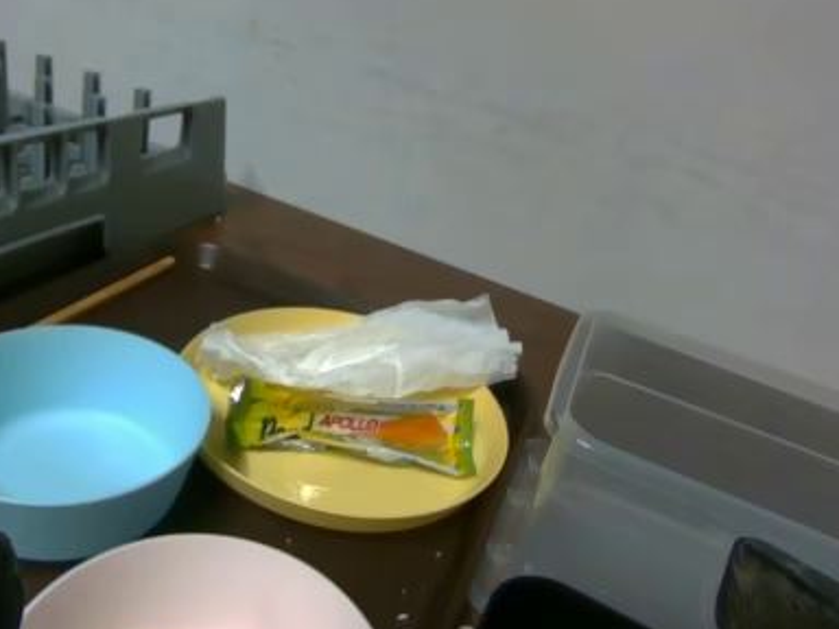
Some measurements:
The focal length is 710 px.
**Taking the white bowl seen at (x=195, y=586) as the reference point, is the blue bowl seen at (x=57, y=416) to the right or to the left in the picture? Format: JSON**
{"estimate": "left"}

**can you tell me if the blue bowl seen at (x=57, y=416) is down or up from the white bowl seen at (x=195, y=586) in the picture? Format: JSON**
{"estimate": "up"}

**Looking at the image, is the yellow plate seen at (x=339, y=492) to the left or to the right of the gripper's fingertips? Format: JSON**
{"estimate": "left"}

